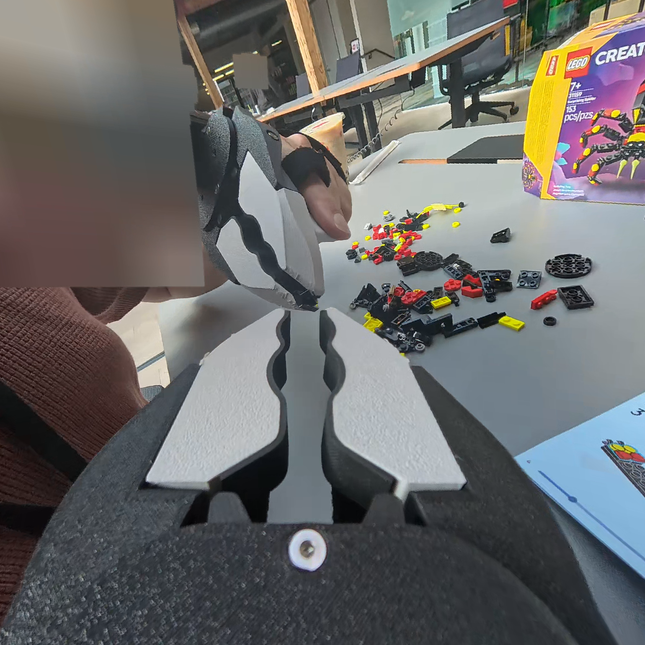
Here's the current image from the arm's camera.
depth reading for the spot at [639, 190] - 31.7 cm
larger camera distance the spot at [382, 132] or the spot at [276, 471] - The spot at [382, 132]
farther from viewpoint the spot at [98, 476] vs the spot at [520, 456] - The spot at [520, 456]
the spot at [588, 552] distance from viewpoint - 14.5 cm
